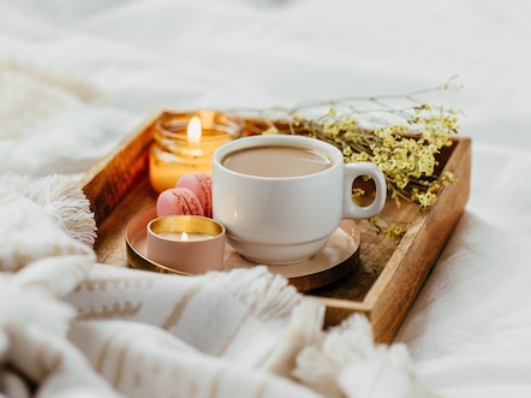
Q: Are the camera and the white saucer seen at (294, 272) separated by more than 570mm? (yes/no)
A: Yes
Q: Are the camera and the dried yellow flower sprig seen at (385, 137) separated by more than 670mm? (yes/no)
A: Yes
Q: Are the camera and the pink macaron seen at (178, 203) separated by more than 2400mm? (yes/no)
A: No
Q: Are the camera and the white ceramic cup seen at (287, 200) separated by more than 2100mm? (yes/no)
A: No
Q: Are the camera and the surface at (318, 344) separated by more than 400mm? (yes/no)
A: Yes
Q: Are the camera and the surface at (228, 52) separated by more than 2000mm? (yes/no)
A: No
